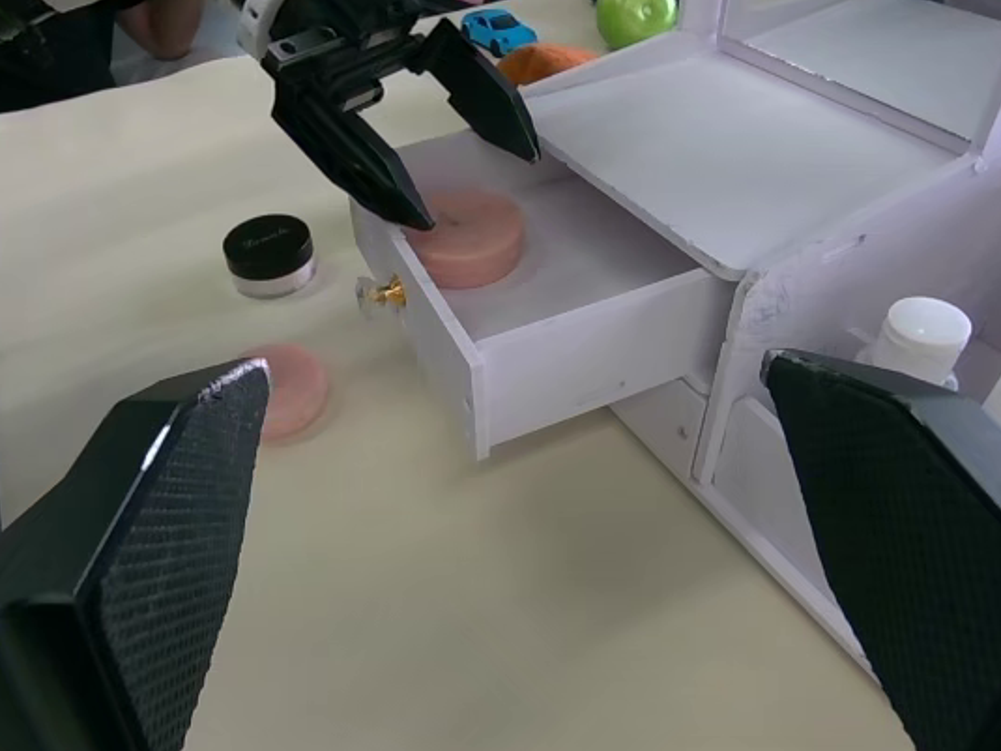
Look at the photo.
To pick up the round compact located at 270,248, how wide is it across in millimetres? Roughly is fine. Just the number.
49
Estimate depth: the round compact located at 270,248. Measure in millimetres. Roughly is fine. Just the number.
434
